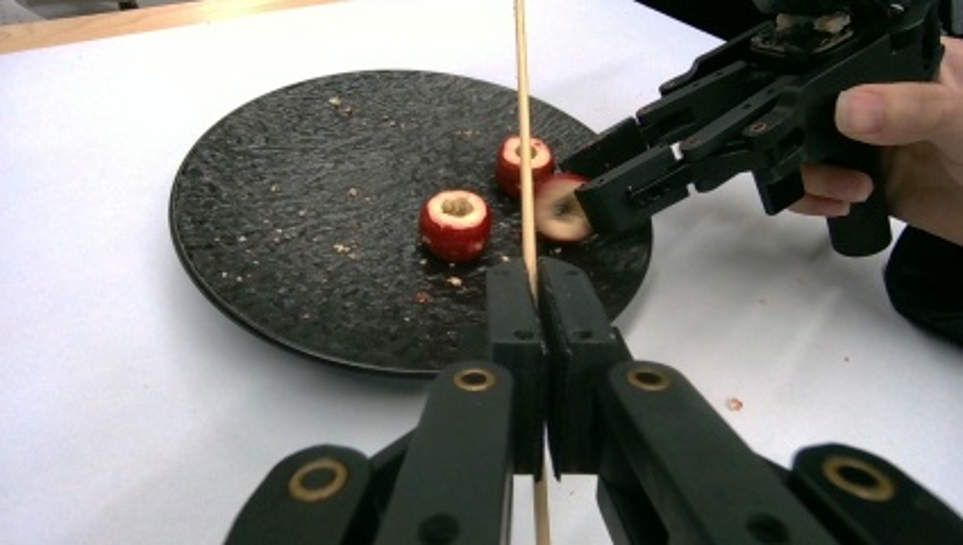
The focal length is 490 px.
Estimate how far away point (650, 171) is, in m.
0.189
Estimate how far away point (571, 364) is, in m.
0.076
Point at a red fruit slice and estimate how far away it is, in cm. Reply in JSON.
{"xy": [455, 219], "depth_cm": 20.1}
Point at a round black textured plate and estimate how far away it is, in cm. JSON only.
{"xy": [310, 175], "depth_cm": 23.2}
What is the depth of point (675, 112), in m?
0.228
